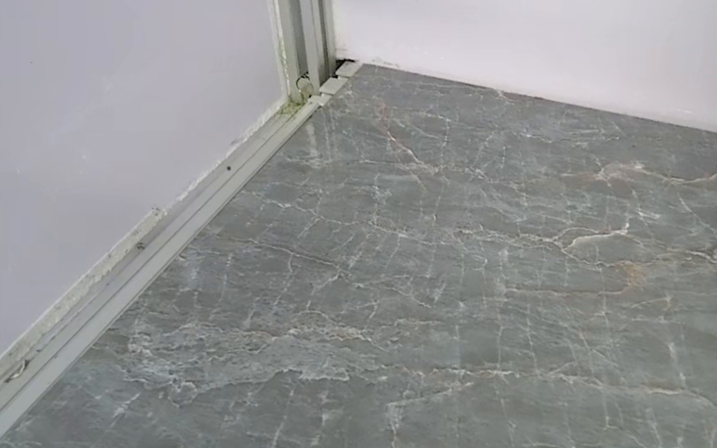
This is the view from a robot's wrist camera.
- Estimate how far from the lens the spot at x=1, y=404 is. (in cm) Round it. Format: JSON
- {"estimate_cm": 26}
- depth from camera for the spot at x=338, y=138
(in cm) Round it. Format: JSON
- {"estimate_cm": 39}
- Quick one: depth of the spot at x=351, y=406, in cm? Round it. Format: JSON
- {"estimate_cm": 24}
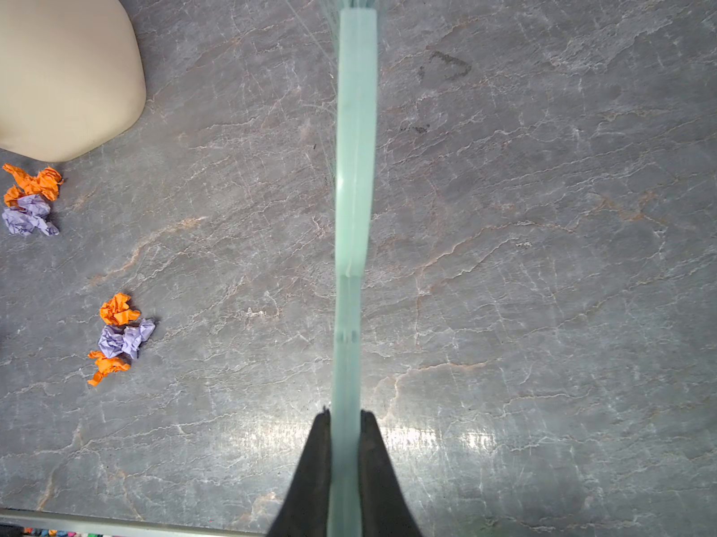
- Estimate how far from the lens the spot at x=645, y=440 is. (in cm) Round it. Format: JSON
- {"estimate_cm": 25}
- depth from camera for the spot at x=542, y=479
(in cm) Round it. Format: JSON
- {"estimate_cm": 26}
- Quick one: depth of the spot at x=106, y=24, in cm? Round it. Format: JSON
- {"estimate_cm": 31}
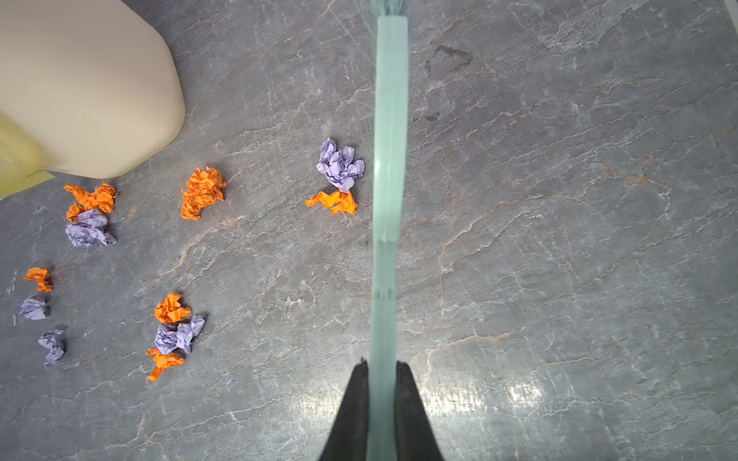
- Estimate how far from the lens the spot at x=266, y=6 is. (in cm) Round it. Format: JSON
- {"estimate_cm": 37}
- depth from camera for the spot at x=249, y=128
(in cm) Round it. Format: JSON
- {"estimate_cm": 36}
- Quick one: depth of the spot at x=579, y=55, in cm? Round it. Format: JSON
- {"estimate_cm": 26}
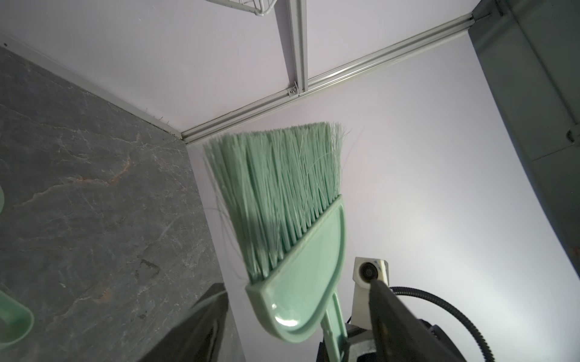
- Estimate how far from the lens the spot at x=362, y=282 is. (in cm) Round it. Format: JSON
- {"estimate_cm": 24}
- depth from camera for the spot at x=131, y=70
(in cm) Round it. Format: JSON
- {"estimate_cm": 38}
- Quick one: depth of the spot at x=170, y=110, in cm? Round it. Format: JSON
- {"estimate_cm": 52}
